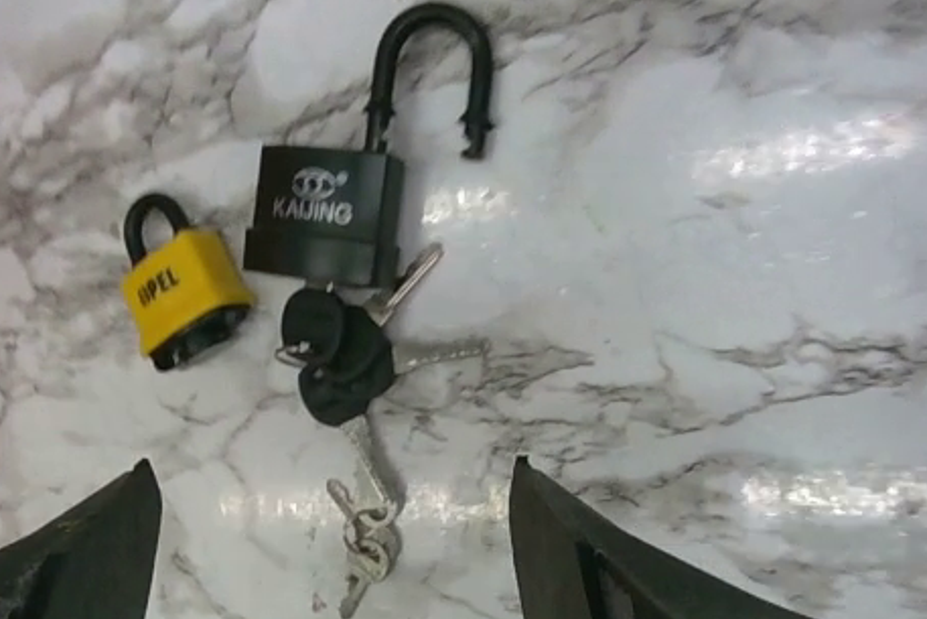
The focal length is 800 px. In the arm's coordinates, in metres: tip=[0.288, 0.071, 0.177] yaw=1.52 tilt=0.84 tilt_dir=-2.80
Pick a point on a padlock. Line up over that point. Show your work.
Padlock: pixel (185, 291)
Going straight down, the gripper lands at: (515, 393)
Offset right in the image ≈ -0.120 m
Offset up in the image ≈ 0.038 m
Image right, in the arm's axes = (cos(yaw), sin(yaw)) = (cos(1.52), sin(1.52)) = (0.051, 0.999)
Image up, in the arm's axes = (-sin(yaw), cos(yaw)) = (-0.999, 0.051)
Move = offset right × image right + offset up × image up = -0.120 × (0.051, 0.999) + 0.038 × (-0.999, 0.051) = (-0.044, -0.118) m
Goal = tip + move = (0.288, 0.071) + (-0.044, -0.118) = (0.244, -0.047) m
Distance to move = √((-0.044)² + (-0.118)²) = 0.126 m
Already lined up (within 0.02 m)? 0.126 ≥ 0.02, so no
